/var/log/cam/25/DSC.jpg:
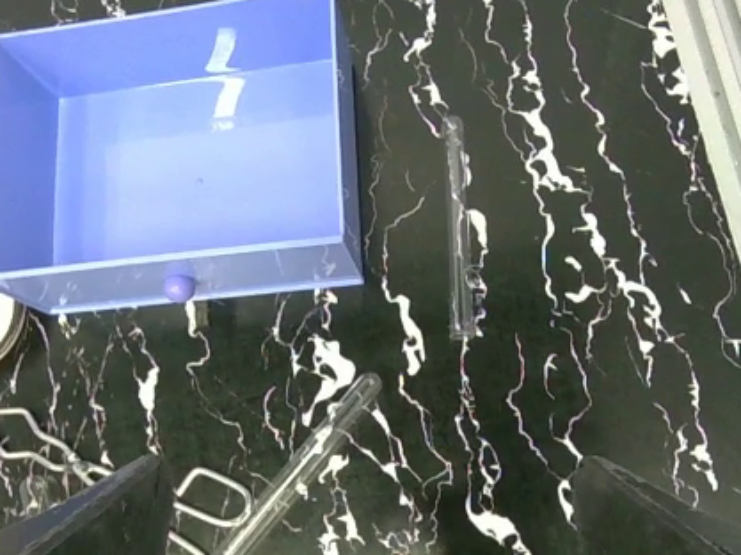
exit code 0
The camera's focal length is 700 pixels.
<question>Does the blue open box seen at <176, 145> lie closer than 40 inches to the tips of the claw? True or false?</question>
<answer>True.</answer>
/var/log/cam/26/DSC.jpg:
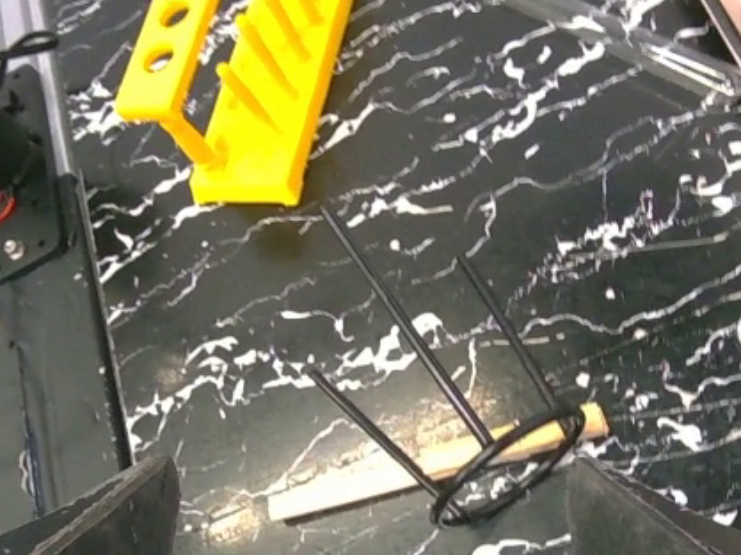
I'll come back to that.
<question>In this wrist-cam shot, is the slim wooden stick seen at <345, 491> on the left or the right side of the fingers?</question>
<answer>It's left for the slim wooden stick seen at <345, 491>.</answer>
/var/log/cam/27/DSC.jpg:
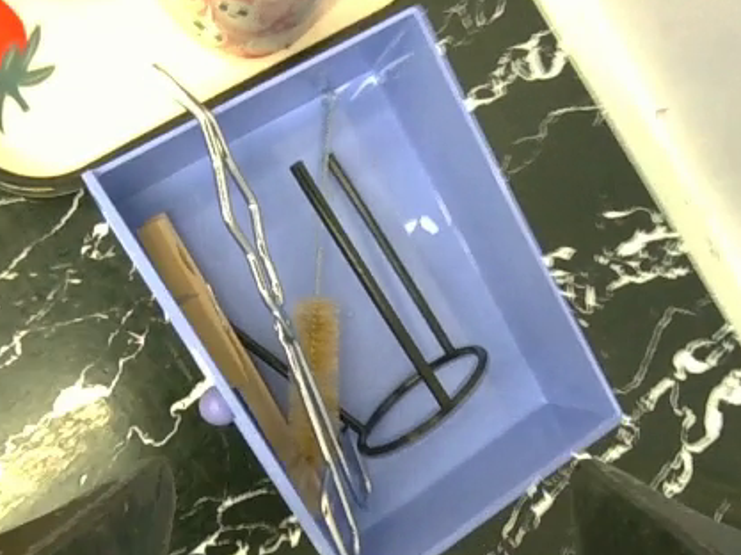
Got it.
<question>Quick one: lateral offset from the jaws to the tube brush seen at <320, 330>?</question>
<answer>Best guess: 1.1 inches to the left.</answer>
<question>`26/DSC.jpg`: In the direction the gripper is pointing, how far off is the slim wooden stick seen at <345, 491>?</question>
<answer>Roughly 4.2 inches.</answer>
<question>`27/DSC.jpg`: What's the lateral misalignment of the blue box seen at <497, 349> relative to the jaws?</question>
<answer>For the blue box seen at <497, 349>: 2.8 inches to the right.</answer>
